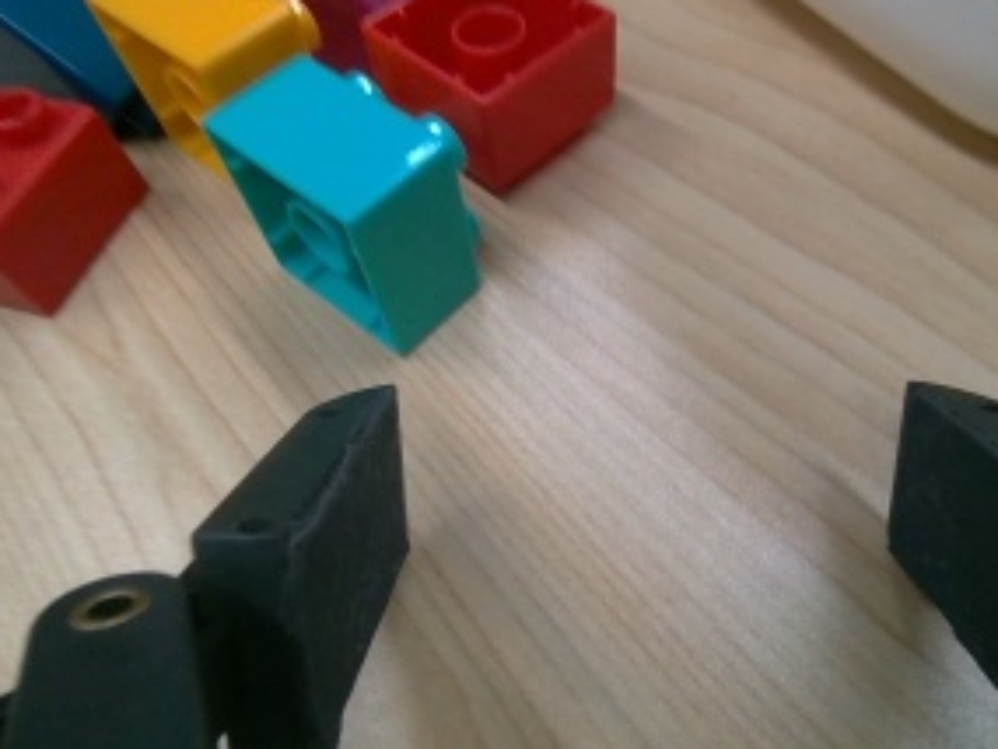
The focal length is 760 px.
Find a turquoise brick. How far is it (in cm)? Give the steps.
Location: (344, 169)
Endpoints: (261, 83), (459, 299)
Span in pixels = sqrt((459 - 261)**2 + (299 - 83)**2) = 293 px
True span ~ 4.2 cm
Depth = focal length * true span / span in pixels = 760 * 4.2 / 293 = 10.9 cm
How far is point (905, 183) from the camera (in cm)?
13.8
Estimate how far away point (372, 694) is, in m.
0.096
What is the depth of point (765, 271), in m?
0.129
